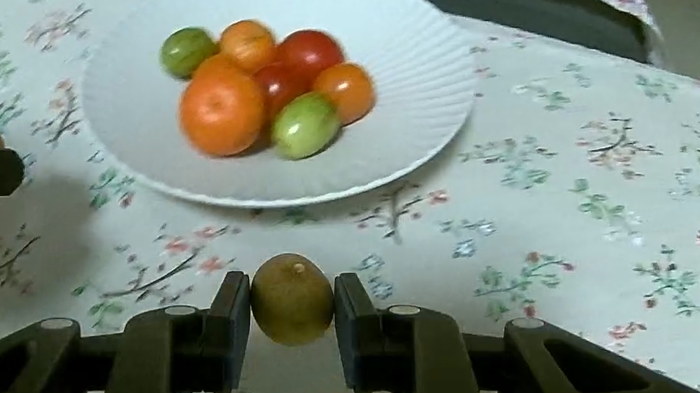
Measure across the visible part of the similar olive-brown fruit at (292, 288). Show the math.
Real span ≈ 2.3 cm
Opposite edges: (292, 254), (292, 346)
Span in the image = 346 - 254 = 92 px
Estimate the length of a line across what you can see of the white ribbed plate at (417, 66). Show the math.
Real span ≈ 20.8 cm
Opposite edges: (78, 87), (475, 87)
Span in the image = 475 - 78 = 397 px
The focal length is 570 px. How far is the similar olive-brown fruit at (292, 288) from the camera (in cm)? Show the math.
Distance = focal length · real span / span in the image = 570 · 2.3 / 92 = 14.2 cm
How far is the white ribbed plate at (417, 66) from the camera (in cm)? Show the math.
Distance = focal length · real span / span in the image = 570 · 20.8 / 397 = 29.9 cm
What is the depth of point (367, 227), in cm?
26.9
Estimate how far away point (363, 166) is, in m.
0.26
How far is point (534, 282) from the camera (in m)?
0.24
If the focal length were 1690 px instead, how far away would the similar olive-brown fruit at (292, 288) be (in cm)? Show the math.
Distance = focal length · real span / span in the image = 1690 · 2.3 / 92 = 42.2 cm
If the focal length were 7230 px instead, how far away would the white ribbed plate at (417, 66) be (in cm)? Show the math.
Distance = focal length · real span / span in the image = 7230 · 20.8 / 397 = 378.8 cm
